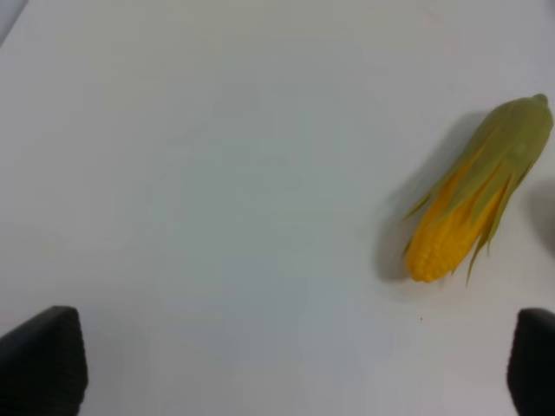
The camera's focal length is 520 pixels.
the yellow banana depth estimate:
can't see any yellow banana
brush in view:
NO
